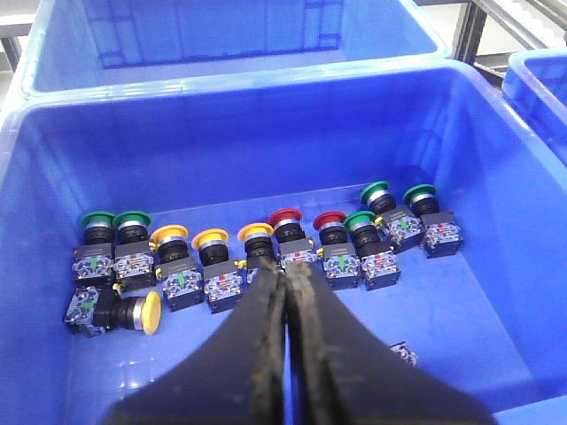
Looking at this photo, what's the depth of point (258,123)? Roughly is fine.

43 cm.

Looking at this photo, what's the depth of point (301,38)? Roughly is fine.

72 cm.

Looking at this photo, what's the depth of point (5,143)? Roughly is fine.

34 cm.

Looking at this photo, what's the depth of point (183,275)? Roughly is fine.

41 cm.

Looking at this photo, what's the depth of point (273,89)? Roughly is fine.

40 cm.

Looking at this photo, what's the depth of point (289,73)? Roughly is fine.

42 cm.

